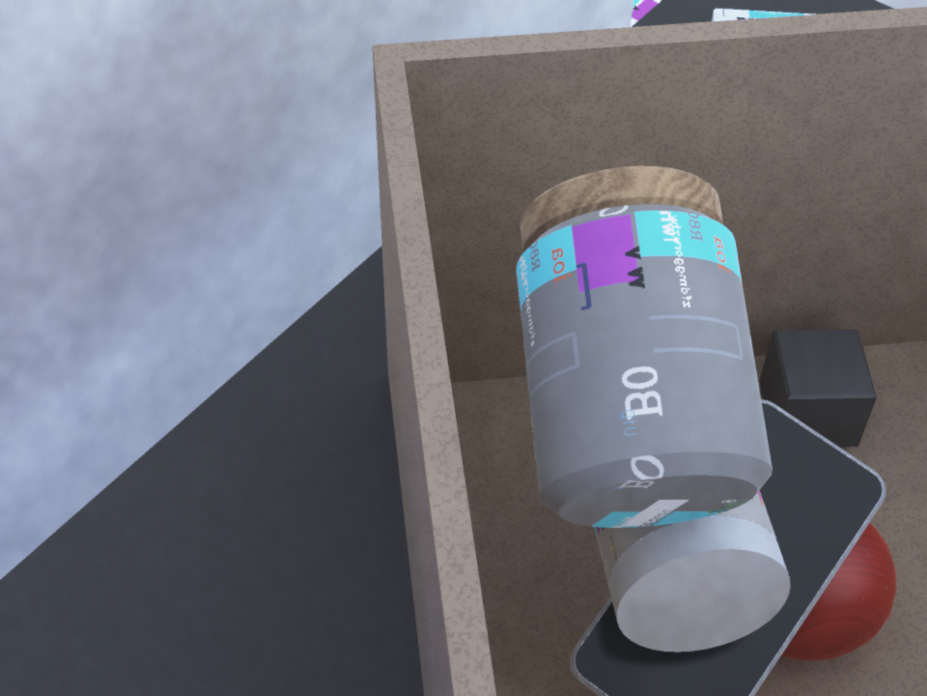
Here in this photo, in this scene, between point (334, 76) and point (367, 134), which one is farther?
point (367, 134)

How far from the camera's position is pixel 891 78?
0.631 m

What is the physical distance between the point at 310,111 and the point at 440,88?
25.8cm

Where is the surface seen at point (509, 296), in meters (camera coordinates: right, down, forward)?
(0.023, -0.026, 0.712)

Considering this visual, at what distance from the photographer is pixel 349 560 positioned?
0.694 meters

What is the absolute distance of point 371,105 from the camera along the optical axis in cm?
89.9

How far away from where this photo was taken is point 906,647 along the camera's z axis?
664 mm

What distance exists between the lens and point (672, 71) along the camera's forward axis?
2.010 feet

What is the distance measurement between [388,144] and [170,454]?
25.0 centimetres

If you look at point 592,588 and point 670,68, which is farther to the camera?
point 592,588

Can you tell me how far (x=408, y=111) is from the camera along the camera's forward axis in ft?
1.876

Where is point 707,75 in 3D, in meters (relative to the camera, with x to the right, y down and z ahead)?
(0.105, -0.117, 0.617)

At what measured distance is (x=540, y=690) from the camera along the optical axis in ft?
2.128

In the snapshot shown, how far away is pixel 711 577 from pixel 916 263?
0.904 feet

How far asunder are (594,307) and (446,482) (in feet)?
0.256

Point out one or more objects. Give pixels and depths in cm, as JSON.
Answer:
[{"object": "cube", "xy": [821, 381], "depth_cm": 70.8}]

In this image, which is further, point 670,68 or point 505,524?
point 505,524

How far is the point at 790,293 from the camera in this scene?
2.418ft
